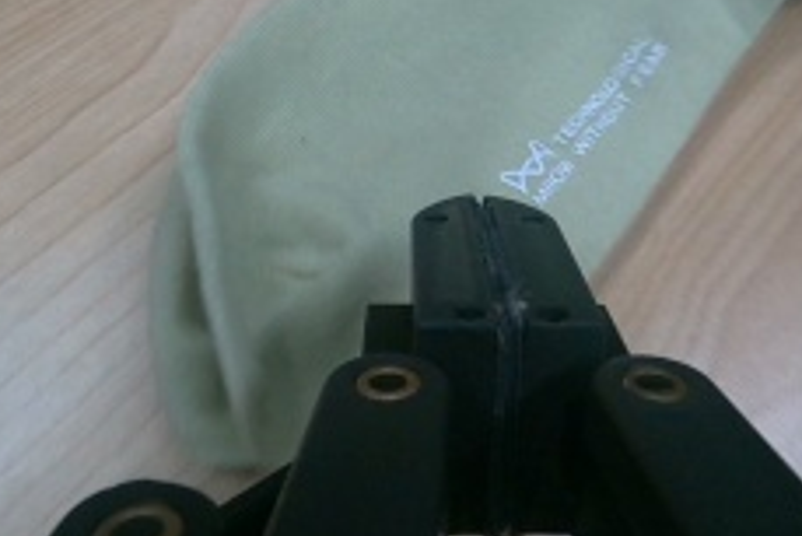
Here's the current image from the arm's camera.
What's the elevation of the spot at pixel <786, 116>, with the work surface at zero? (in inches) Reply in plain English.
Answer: It's 0.0 inches up.
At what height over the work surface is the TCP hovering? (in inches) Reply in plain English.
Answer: I'd estimate 1.0 inches.
